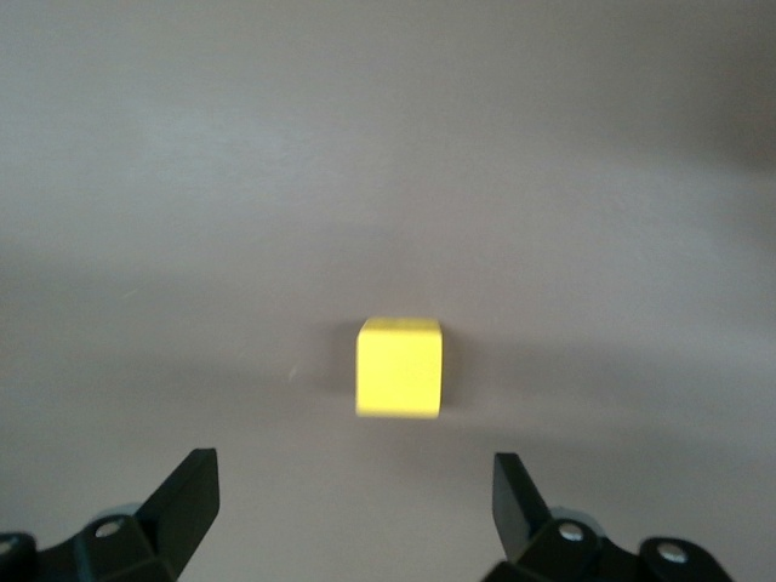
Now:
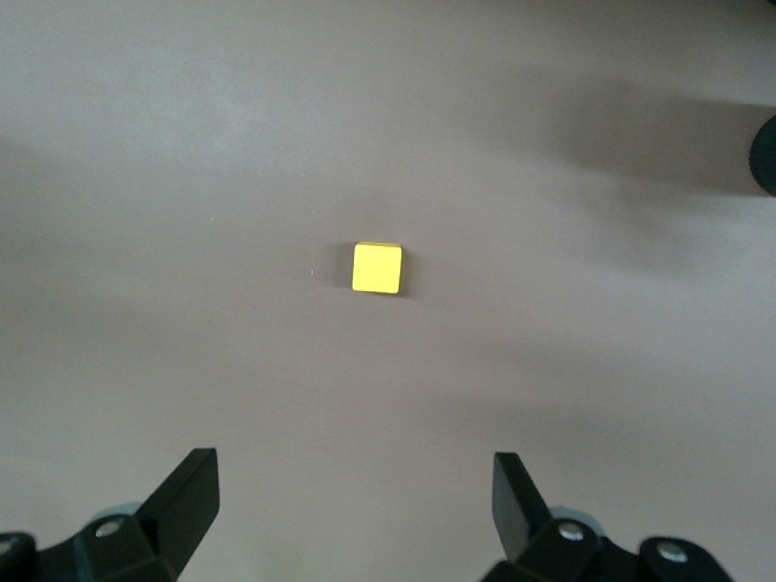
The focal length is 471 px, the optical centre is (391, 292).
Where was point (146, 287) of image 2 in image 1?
[30, 411]
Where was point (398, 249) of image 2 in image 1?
[435, 334]
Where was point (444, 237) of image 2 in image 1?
[510, 302]
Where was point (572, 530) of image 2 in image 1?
on the gripper
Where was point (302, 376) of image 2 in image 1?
[287, 543]
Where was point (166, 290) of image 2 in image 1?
[63, 413]
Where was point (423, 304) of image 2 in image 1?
[482, 417]
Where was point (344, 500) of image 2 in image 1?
out of view
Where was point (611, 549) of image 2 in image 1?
on the gripper
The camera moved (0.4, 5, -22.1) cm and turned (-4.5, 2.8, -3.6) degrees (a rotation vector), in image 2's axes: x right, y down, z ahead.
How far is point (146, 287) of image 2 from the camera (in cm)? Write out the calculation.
In image 1: (30, 411)
Lens distortion: small
Corrected for the turn = (30, 411) rotated by (4.5, -2.8, 3.6) degrees = (-8, 352)
Parallax in x = -8 - 146 = -154 px
Pixels from centre = -8 - 391 = -399 px
Depth = (focal length * move right - pixels from centre * move ahead) / parallax = (471 * 0.4 - (-399) * (-22.1)) / (-154) = (188.4 - 8817.9) / (-154) = -8629.5 / (-154) = 56.0 cm
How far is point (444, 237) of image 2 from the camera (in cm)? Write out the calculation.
In image 1: (510, 302)
Lens distortion: small
Corrected for the turn = (510, 302) rotated by (4.5, -2.8, 3.6) degrees = (486, 272)
Parallax in x = 486 - 444 = 42 px
Pixels from centre = 486 - 391 = 95 px
Depth = (focal length * move right - pixels from centre * move ahead) / parallax = (471 * 0.4 - 95 * (-22.1)) / 42 = (188.4 - (-2099.5)) / 42 = 2287.9 / 42 = 54.5 cm
